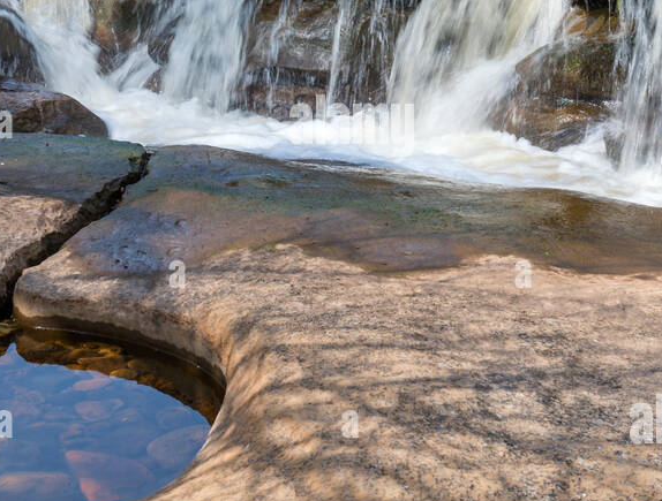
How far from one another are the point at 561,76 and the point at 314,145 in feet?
5.68

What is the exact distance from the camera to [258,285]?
12.8ft

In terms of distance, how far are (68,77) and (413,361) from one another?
6.53m

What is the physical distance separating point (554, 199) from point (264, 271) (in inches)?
68.9

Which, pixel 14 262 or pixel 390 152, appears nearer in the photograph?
pixel 14 262

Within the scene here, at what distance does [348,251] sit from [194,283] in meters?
0.61

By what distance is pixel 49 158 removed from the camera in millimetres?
5552

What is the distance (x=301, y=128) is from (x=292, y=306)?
452cm

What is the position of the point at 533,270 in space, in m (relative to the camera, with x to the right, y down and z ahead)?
(0.73, 0.07, 3.98)

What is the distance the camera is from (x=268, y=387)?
3.16m

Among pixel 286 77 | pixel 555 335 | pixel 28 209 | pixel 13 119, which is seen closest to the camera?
pixel 555 335

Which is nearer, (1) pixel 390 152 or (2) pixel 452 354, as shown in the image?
(2) pixel 452 354

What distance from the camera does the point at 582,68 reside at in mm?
7208

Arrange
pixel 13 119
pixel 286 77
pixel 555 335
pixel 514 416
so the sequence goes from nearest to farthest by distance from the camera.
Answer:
1. pixel 514 416
2. pixel 555 335
3. pixel 13 119
4. pixel 286 77

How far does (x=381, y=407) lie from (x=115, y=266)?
1771mm

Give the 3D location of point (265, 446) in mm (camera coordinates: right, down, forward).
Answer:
(-164, 494, 2838)

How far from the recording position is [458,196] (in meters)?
5.23

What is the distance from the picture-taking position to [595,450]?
2705 mm

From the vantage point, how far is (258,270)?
4.06 m

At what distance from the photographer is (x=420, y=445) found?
2.72 metres

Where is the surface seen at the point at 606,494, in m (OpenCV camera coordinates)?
(0.62, 0.55, 2.52)

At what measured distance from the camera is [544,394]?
9.80 feet

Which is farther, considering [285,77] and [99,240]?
[285,77]
